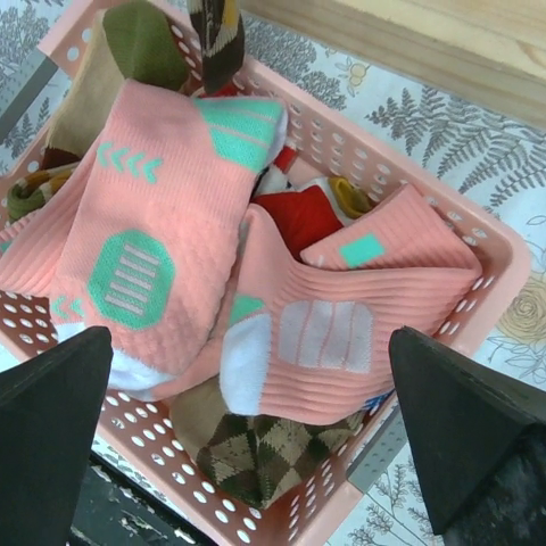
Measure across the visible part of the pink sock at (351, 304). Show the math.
Physical size ≈ 11.0 cm
Opposite edges: (237, 288), (444, 317)
Size in pixels = √((444 − 237)² + (317 − 288)²) = 209 px
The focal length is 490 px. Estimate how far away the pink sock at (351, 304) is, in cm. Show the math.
Depth = focal length × physical size / size in pixels = 490 × 11.0 / 209 = 25.8 cm
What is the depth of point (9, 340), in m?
0.272
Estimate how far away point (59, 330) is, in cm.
26.6
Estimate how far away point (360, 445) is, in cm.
25.3
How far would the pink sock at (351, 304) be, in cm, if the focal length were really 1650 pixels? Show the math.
Depth = focal length × physical size / size in pixels = 1650 × 11.0 / 209 = 86.8 cm
